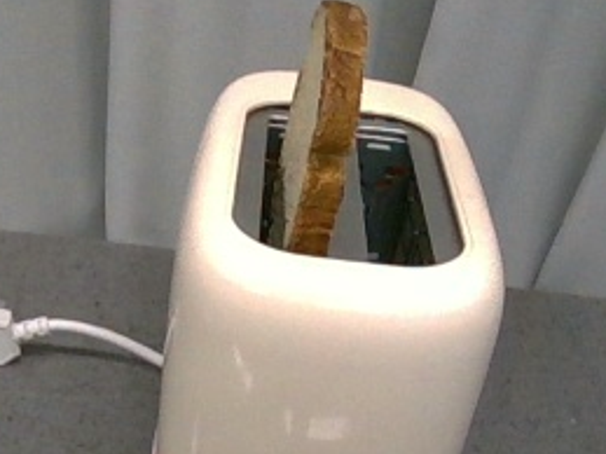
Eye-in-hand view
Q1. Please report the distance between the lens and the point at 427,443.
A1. 373 mm.

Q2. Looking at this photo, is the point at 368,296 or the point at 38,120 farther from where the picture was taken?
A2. The point at 38,120.

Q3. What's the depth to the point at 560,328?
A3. 648 mm.

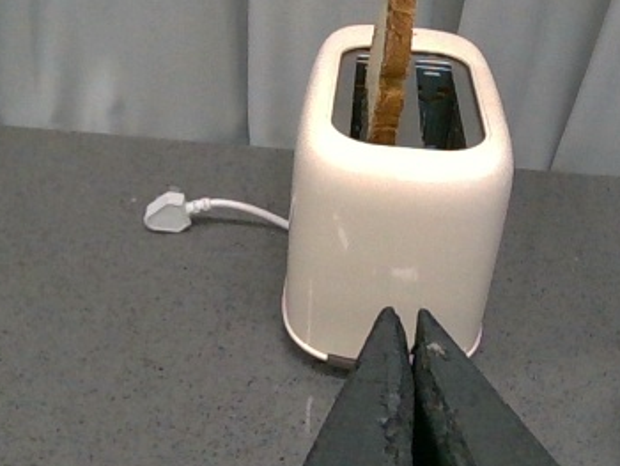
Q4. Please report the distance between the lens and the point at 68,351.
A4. 487 mm.

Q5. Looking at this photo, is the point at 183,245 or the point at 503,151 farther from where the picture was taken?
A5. The point at 183,245.

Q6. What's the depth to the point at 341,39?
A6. 513 mm.

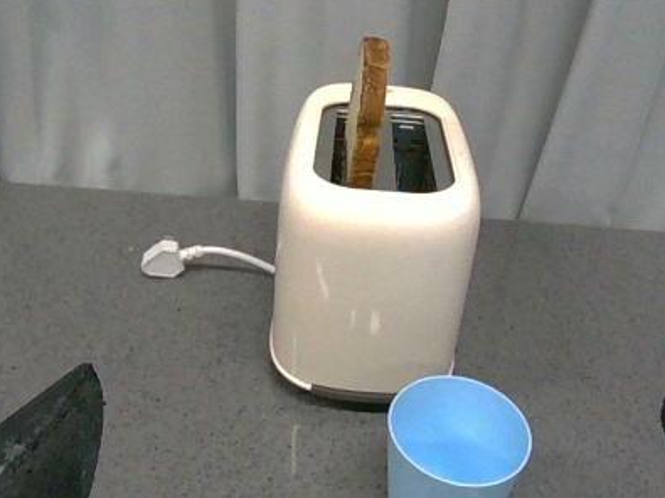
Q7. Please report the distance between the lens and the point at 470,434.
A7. 404 mm.

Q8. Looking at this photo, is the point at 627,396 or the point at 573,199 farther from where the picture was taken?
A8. The point at 573,199.

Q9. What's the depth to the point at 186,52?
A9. 673 mm.

